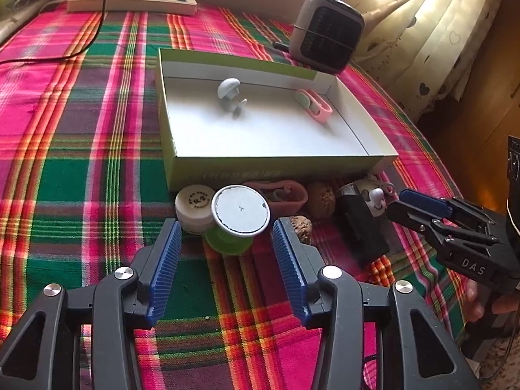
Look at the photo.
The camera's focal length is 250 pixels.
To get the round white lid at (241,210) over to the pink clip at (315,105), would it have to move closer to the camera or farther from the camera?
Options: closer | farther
farther
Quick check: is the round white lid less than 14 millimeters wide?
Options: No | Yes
No
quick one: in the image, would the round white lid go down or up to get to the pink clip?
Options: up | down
up
